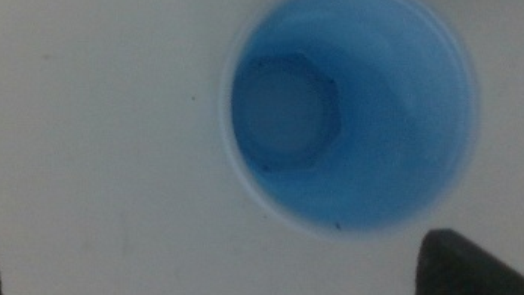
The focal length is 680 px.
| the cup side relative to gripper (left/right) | right |
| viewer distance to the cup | 10.0 inches |
